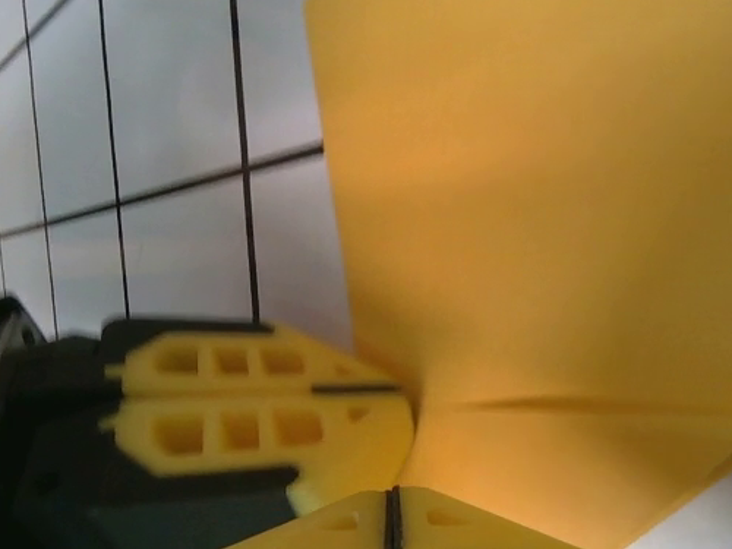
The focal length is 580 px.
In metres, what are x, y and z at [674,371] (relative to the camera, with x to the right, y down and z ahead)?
(0.053, 0.017, 0.097)

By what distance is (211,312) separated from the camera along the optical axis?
0.205m

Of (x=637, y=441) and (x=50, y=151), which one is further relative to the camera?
(x=50, y=151)

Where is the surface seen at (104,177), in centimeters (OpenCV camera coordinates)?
(-11.7, -4.3, 26.3)

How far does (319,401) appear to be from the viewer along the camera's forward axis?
0.413 feet

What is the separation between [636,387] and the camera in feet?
0.334

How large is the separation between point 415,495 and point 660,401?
4.9 centimetres

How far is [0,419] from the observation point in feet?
0.359

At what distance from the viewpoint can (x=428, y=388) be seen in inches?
5.39

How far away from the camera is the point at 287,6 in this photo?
165 millimetres

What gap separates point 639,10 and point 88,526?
130 mm

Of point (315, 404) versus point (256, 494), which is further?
point (315, 404)

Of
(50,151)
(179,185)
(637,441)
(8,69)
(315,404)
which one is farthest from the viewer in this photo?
(8,69)

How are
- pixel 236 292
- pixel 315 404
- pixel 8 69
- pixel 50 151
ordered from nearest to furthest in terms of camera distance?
pixel 315 404 → pixel 236 292 → pixel 50 151 → pixel 8 69

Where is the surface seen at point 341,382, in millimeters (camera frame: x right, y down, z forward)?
(-6, 25, 133)

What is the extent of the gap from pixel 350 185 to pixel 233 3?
78 millimetres

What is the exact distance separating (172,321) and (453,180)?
74mm

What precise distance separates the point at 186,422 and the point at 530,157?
0.284 feet

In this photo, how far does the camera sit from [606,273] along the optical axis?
0.345 ft

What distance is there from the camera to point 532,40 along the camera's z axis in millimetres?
113

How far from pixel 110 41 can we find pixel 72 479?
0.681ft

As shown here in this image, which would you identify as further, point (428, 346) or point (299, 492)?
point (428, 346)

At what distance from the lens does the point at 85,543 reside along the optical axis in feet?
0.340
